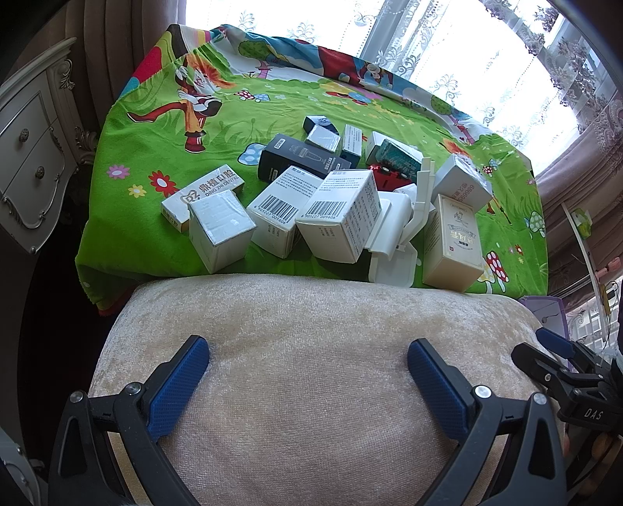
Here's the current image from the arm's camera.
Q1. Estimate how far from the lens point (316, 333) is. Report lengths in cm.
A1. I'd say 11.5 centimetres.

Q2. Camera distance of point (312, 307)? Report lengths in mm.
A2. I'd say 129 millimetres.

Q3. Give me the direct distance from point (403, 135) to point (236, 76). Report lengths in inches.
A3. 14.1 inches or so.

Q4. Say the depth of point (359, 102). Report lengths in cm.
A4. 41.7 centimetres.

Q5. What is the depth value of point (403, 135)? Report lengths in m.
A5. Roughly 0.385 metres from the viewpoint.

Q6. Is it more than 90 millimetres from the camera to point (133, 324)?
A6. Yes.

